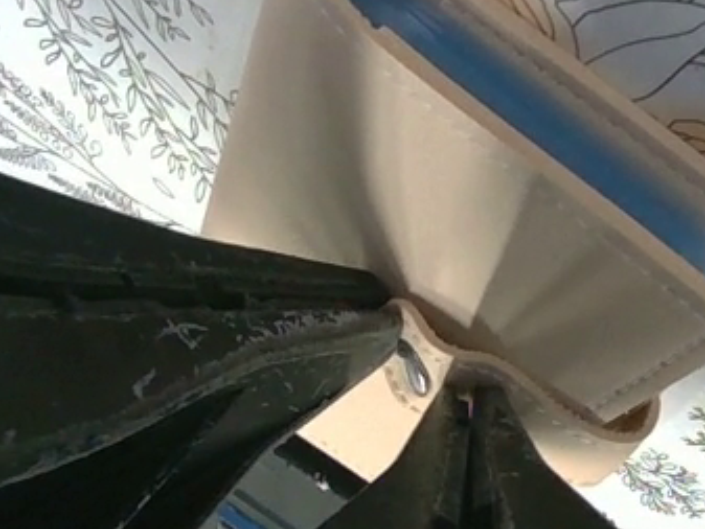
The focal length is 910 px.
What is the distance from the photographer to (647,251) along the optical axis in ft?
0.357

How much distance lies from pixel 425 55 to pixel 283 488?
0.174 meters

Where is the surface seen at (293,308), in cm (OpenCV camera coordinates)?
(-0.7, 0.6, 12.3)

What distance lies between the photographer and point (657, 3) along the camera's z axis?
0.331ft

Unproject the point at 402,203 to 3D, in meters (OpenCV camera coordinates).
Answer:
(0.007, -0.008, 0.128)

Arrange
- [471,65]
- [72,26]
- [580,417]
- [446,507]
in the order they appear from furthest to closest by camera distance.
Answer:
[72,26] > [580,417] > [471,65] > [446,507]

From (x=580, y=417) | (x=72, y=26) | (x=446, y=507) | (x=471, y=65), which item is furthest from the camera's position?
(x=72, y=26)

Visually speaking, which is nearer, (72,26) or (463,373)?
(463,373)

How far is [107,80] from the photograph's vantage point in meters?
0.177

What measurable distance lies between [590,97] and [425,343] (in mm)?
48

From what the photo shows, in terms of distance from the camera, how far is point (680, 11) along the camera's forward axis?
0.100 metres

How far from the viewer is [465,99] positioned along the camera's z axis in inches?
4.41

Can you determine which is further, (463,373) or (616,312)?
(463,373)

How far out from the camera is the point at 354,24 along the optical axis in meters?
0.114

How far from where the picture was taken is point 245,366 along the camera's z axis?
0.358ft

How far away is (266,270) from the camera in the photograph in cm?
12.4

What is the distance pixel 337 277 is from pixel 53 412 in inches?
2.36

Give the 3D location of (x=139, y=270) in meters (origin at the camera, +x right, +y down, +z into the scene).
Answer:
(-0.023, 0.001, 0.105)

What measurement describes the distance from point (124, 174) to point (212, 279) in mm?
91

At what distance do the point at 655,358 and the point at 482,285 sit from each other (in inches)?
1.04

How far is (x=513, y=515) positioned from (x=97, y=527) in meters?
0.049

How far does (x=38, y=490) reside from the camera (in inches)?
3.92

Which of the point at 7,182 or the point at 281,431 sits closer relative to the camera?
the point at 7,182
